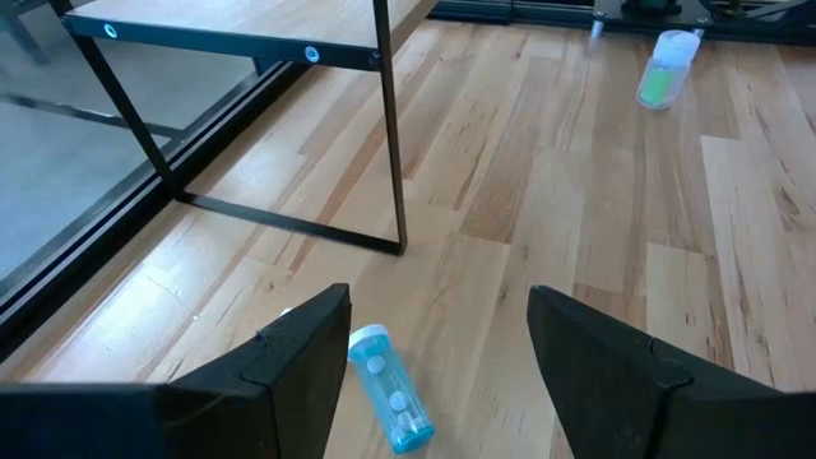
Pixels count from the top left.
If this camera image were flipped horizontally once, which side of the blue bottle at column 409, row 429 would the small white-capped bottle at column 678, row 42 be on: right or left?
left

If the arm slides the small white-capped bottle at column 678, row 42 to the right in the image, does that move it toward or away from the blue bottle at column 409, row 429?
away from

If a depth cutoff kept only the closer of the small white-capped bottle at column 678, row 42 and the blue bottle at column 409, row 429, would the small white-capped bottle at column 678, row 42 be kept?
no

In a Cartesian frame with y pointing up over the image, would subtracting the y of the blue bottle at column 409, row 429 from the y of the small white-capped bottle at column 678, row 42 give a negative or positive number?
positive

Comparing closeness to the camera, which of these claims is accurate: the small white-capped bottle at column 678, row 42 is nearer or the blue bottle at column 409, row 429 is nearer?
the blue bottle is nearer

